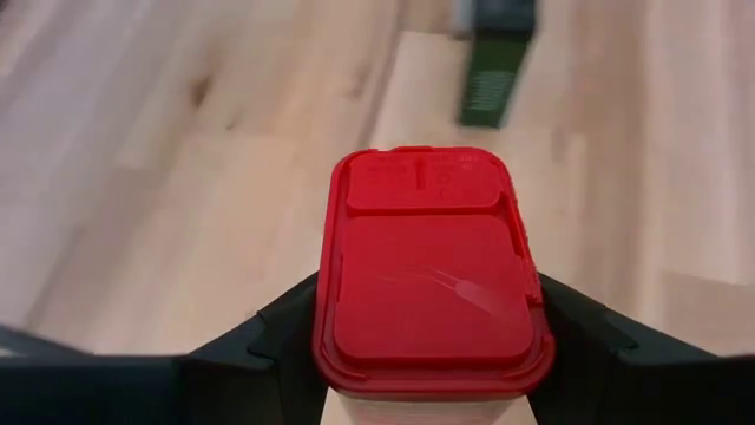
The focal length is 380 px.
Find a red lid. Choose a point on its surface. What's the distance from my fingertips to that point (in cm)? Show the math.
Where the fingertips would meet: at (415, 283), depth ≈ 11.0 cm
Red lid: at (431, 272), depth ≈ 8.2 cm
Forward = object depth - fingertip depth = 8.2 - 11.0 = -2.8 cm
Right of the fingertips ≈ 0.1 cm
Down from the fingertips ≈ -0.7 cm
Total distance = sqrt(forward^2 + right^2 + down^2) = sqrt((-2.8)^2 + 0.1^2 + (-0.7)^2) = 2.9 cm
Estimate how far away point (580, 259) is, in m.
0.223
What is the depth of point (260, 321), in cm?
7.1
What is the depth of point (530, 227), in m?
0.232
